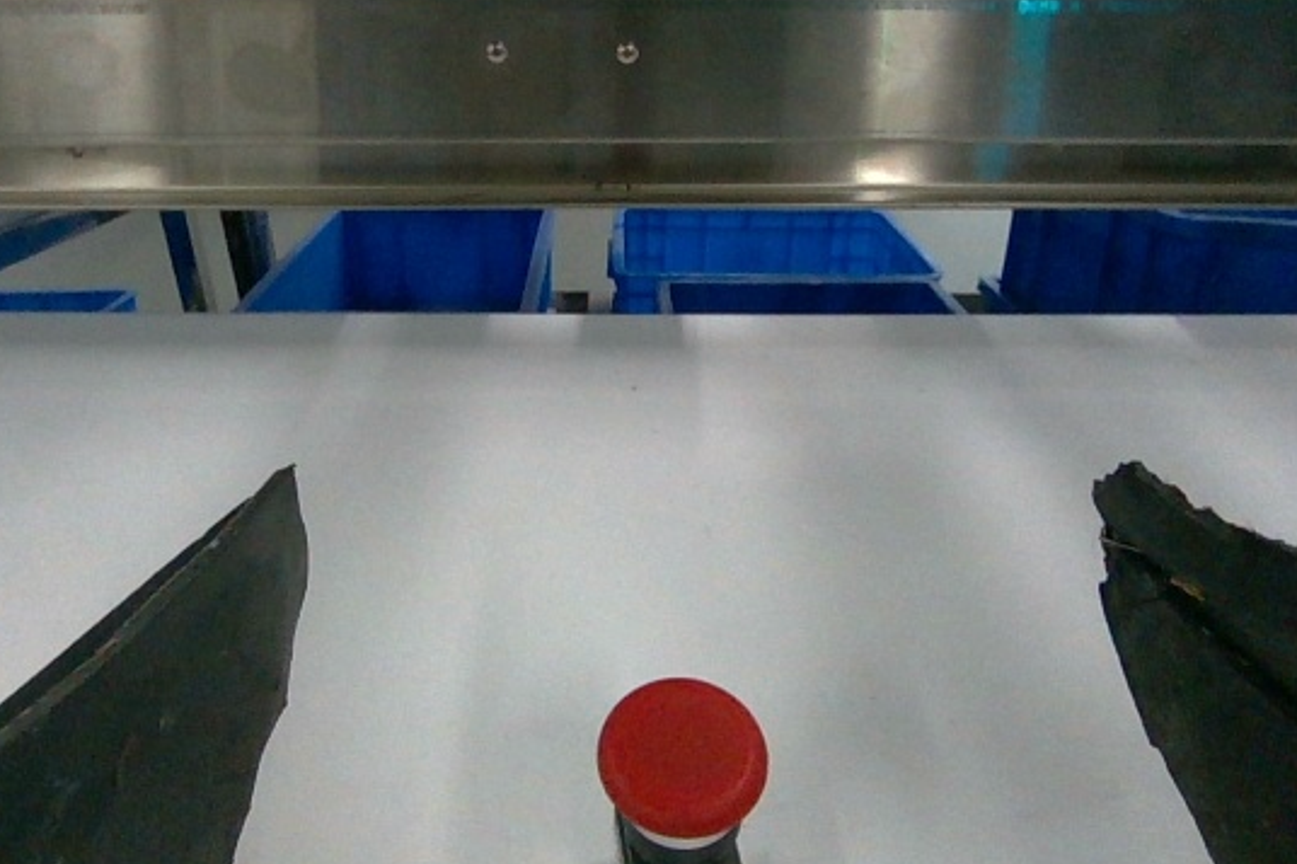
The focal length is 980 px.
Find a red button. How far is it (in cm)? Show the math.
Position in the image: (686, 775)
Opposite edges: (598, 774), (768, 774)
Size in the image = 768 - 598 = 170 px
Real size ≈ 3.6 cm
Depth = focal length × real size / size in the image = 980 × 3.6 / 170 = 20.8 cm
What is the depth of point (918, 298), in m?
1.183
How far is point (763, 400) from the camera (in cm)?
46.3
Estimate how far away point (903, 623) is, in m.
0.348
